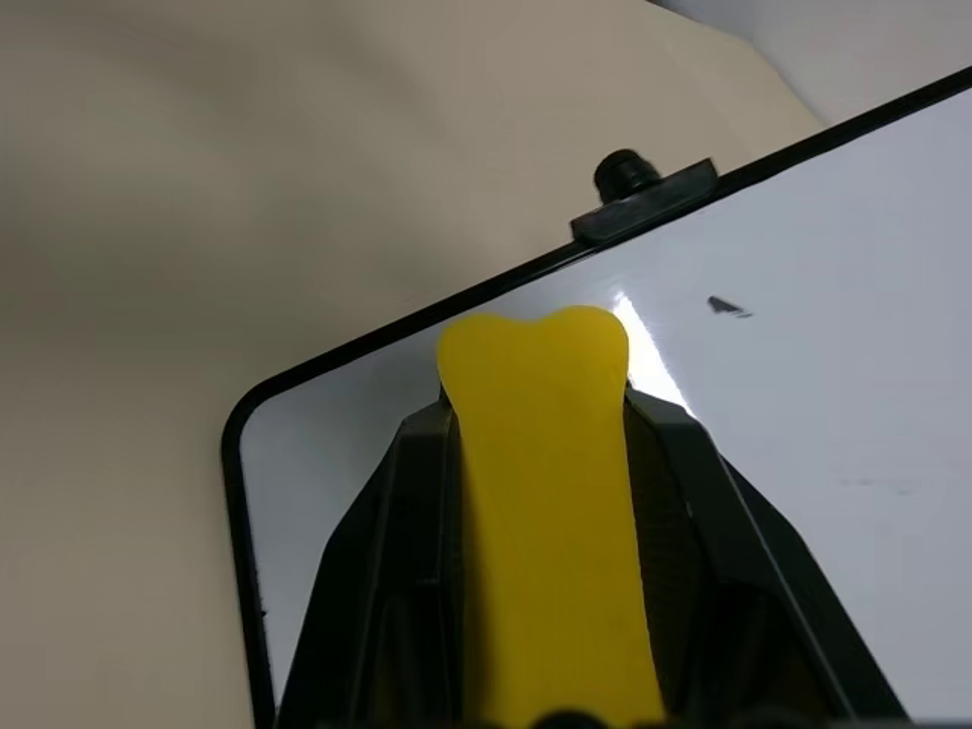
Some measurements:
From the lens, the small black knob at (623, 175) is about 133 millimeters away.
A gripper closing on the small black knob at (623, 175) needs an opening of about 12 millimeters.
